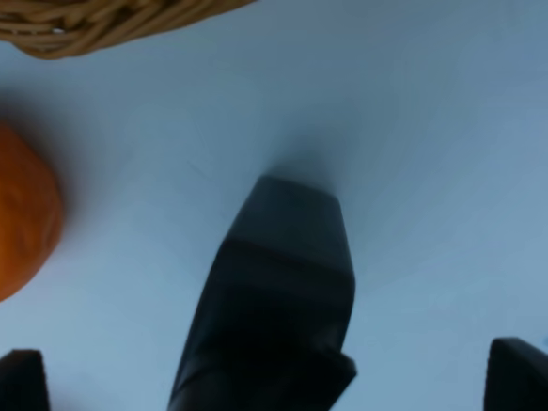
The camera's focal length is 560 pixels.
[request] is the light orange-brown wicker basket @ (47, 28) on the left or right of the robot's hand in this shot?
[reply] left
[request] If the light orange-brown wicker basket @ (47, 28) were slid to the orange @ (4, 199), which way would it move in the image, down or up?
[reply] down
[request] Would shifting the orange @ (4, 199) to the right be the way to align it with the stationary gripper? True or false?
[reply] true
